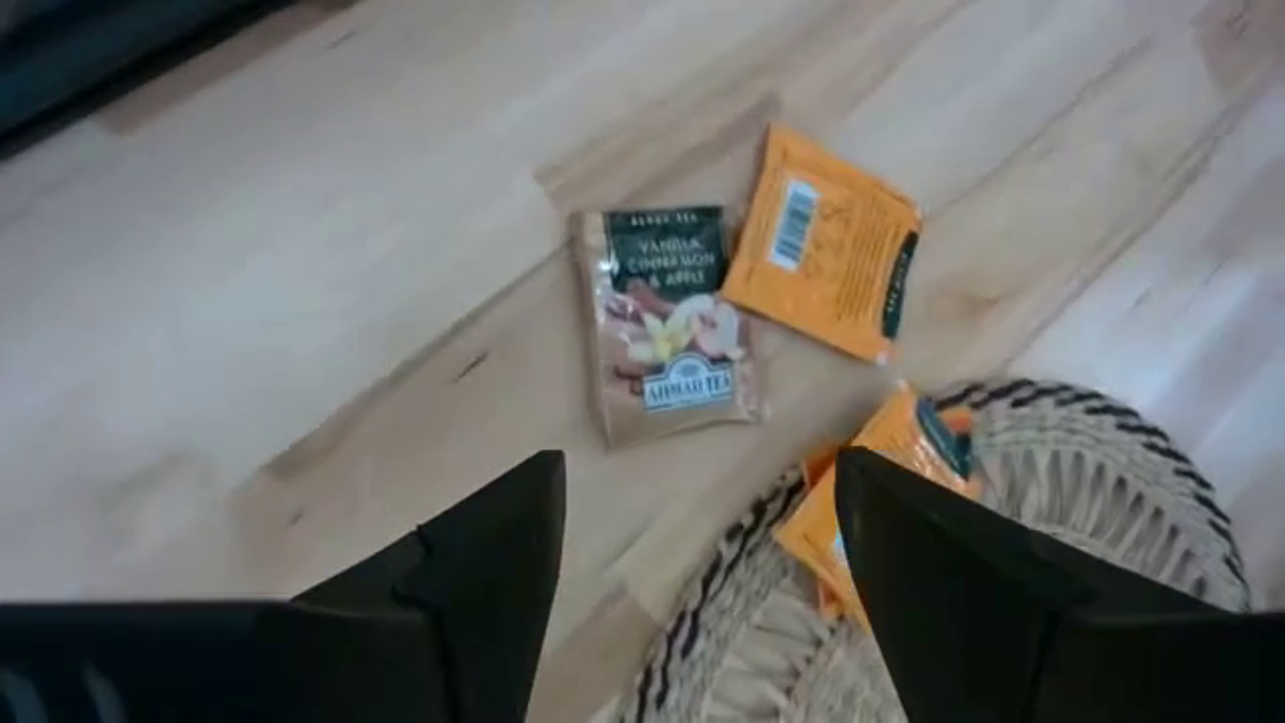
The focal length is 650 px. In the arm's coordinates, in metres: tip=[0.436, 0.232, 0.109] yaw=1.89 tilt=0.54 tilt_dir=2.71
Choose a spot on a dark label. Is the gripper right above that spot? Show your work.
Dark label: at (667, 242)
Going straight down, the gripper lands at: (556, 439)
Error right in the image ≈ 0.035 m
Error up in the image ≈ 0.063 m
Image right, in the arm's axes = (cos(yaw), sin(yaw)) = (cos(1.89), sin(1.89)) = (-0.314, 0.949)
Image up, in the arm's axes = (-sin(yaw), cos(yaw)) = (-0.949, -0.314)
Move = error right · image right + error up · image up = 0.035 · (-0.314, 0.949) + 0.063 · (-0.949, -0.314) = (-0.071, 0.013) m
Target = tip + move = (0.436, 0.232) + (-0.071, 0.013) = (0.365, 0.245) m
Length of the move = √((-0.071)² + 0.013²) = 0.072 m
Lined up (within 0.02 m)? 0.072 ≥ 0.02, so no
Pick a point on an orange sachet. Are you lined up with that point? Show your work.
Orange sachet: at (832, 223)
Going straight down, the gripper lands at: (556, 439)
Error right in the image ≈ 0.095 m
Error up in the image ≈ 0.074 m
Image right, in the arm's axes = (cos(yaw), sin(yaw)) = (cos(1.89), sin(1.89)) = (-0.314, 0.949)
Image up, in the arm's axes = (-sin(yaw), cos(yaw)) = (-0.949, -0.314)
Move = error right · image right + error up · image up = 0.095 · (-0.314, 0.949) + 0.074 · (-0.949, -0.314) = (-0.100, 0.067) m
Target = tip + move = (0.436, 0.232) + (-0.100, 0.067) = (0.336, 0.299) m
Length of the move = √((-0.100)² + 0.067²) = 0.120 m
Lined up (within 0.02 m)? 0.120 ≥ 0.02, so no
